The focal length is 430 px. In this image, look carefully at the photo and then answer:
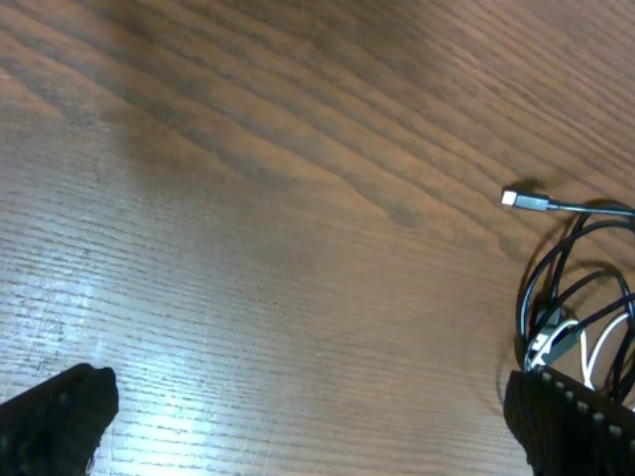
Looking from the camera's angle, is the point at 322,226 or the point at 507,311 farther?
the point at 507,311

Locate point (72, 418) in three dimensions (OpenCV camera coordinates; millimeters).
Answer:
(-48, 35, 82)

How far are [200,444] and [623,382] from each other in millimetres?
322

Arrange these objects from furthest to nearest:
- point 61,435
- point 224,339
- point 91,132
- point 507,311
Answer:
point 507,311 > point 224,339 > point 91,132 > point 61,435

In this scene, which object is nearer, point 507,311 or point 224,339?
point 224,339

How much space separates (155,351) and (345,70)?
16.7 centimetres

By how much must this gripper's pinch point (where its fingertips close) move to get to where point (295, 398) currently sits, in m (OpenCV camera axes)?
(-0.011, 0.058, 0.149)

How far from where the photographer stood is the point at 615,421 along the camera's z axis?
0.069 m

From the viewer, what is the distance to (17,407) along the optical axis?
70mm

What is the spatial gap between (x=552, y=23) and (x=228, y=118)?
7.60 inches

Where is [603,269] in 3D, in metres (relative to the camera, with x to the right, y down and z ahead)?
(0.203, 0.022, 0.304)

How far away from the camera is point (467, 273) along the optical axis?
0.264m

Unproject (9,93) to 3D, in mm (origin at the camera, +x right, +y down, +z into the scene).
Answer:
(-123, -58, 169)

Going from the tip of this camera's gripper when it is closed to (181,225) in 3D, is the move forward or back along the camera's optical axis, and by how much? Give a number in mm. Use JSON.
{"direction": "forward", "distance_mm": 107}

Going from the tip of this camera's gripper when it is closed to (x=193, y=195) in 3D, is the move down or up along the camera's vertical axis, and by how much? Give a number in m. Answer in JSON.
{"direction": "up", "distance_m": 0.054}

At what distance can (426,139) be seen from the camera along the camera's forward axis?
0.234m

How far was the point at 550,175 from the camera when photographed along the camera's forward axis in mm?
269

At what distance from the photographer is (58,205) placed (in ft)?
0.602

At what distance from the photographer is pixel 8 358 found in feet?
0.624

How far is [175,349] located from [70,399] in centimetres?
13.7

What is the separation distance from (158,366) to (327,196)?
12.1cm

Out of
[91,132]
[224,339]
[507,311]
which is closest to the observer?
[91,132]

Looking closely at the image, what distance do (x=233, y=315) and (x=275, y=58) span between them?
127 millimetres

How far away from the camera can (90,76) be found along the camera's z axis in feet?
0.580

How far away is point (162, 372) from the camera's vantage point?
0.215 m

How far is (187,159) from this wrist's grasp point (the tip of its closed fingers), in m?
0.136

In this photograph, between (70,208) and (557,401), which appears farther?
(70,208)
